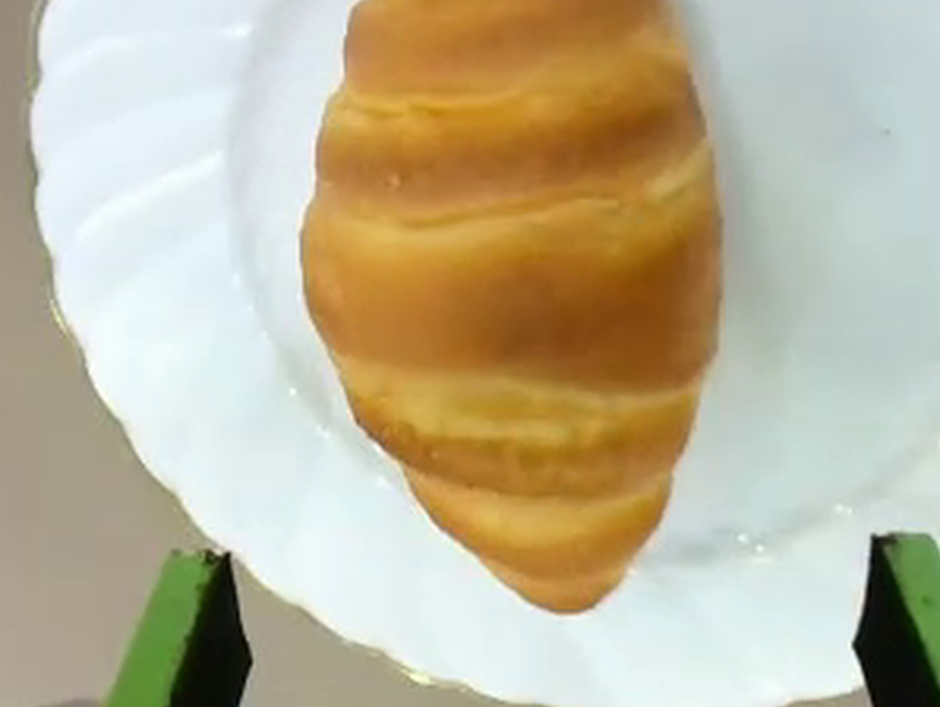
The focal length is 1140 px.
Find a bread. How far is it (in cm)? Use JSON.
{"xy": [515, 190], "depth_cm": 15.9}
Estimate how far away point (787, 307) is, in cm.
20.1
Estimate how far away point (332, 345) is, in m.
0.18
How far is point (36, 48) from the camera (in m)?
0.21
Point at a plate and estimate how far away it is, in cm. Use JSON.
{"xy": [910, 112], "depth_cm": 18.0}
